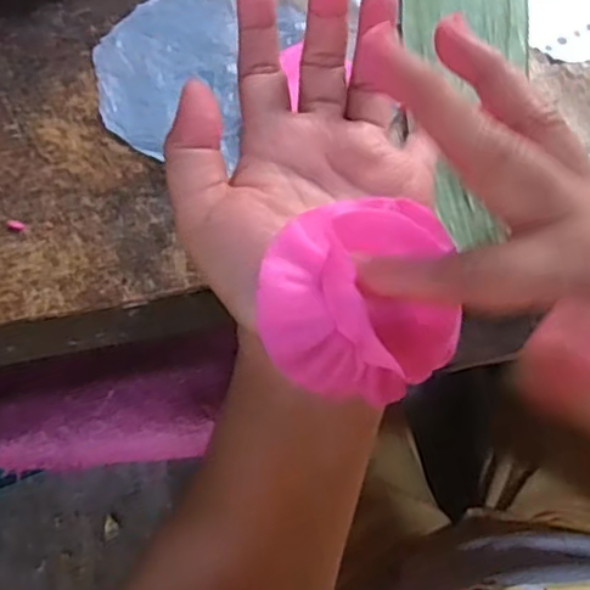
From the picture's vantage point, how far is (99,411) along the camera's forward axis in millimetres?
602

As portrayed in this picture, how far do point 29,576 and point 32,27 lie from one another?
82.6 cm

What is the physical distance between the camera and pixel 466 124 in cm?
20.6

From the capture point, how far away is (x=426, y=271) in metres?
0.216

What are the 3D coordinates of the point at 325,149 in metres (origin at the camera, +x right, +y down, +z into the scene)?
(0.012, -0.053, 0.261)

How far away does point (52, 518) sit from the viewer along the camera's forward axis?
1.029m

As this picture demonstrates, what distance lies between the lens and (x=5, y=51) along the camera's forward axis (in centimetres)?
38.6

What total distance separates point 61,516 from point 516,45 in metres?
0.903

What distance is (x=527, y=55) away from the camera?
0.360 meters

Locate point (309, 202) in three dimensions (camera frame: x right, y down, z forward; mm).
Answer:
(6, -33, 255)

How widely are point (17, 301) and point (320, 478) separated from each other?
0.523 ft

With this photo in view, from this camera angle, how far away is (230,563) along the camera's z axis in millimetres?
277

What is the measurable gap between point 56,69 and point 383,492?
1.216ft

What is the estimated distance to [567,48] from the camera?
36.7cm

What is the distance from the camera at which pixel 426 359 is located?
23.4cm

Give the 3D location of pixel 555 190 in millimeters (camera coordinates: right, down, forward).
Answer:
(77, -31, 205)

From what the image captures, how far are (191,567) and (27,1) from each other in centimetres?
30.7
